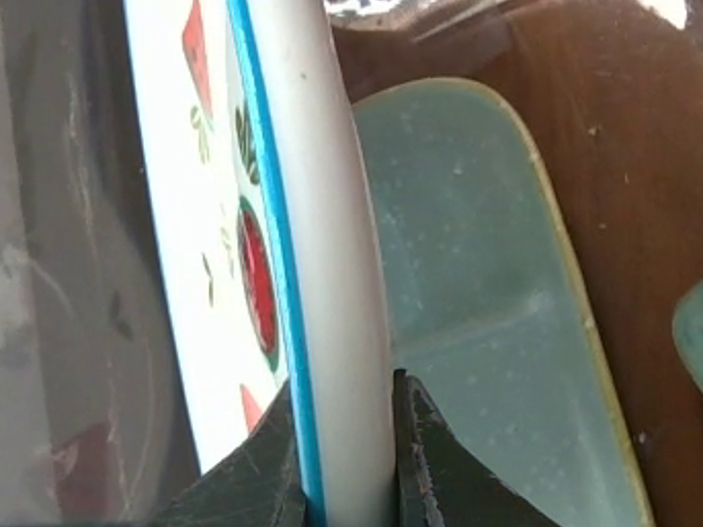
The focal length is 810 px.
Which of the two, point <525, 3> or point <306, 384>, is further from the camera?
point <525, 3>

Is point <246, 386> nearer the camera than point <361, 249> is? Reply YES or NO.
NO

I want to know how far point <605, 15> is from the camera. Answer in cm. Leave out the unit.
22.4

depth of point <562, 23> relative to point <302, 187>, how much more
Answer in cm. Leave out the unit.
14.0

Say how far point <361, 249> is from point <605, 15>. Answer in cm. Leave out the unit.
16.3

